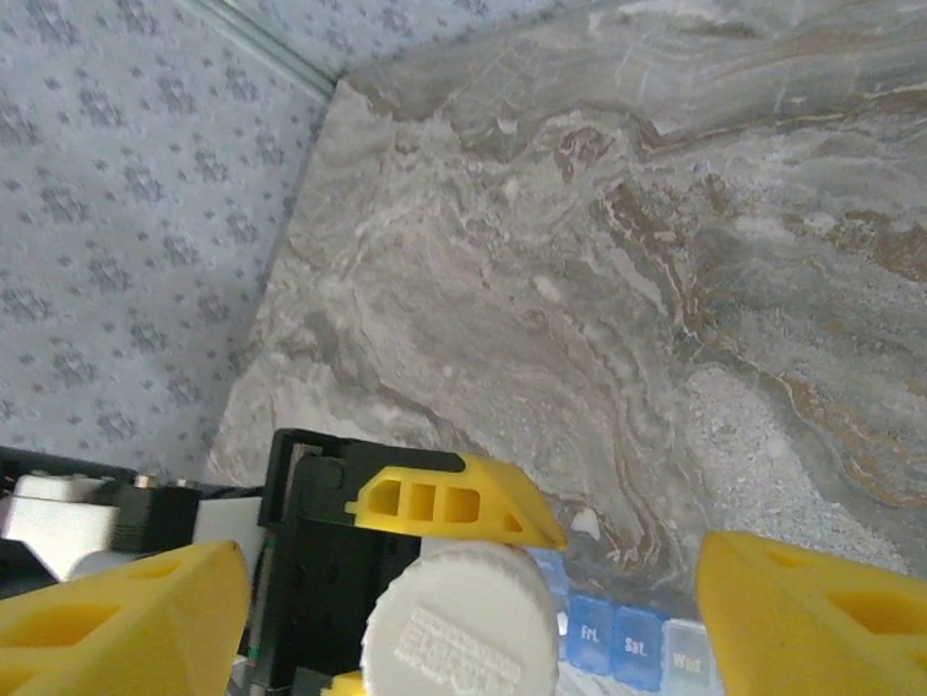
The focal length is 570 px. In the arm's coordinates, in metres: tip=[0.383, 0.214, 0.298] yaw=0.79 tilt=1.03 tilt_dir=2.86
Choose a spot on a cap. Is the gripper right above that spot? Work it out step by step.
Cap: pixel (461, 627)
Spot straight below the gripper: (806, 577)
Gap right in the image ≈ -0.021 m
Gap up in the image ≈ -0.011 m
Image right, in the arm's axes = (cos(yaw), sin(yaw)) = (cos(0.79), sin(0.79)) = (0.704, 0.710)
Image up, in the arm's axes = (-sin(yaw), cos(yaw)) = (-0.710, 0.704)
Move = gap right × image right + gap up × image up = -0.021 × (0.704, 0.710) + (-0.011) × (-0.710, 0.704) = (-0.007, -0.023) m
Target = tip + move = (0.383, 0.214) + (-0.007, -0.023) = (0.376, 0.191) m
Length of the move = √((-0.007)² + (-0.023)²) = 0.024 m
Lined up (within 0.02 m)? 0.024 ≥ 0.02, so no
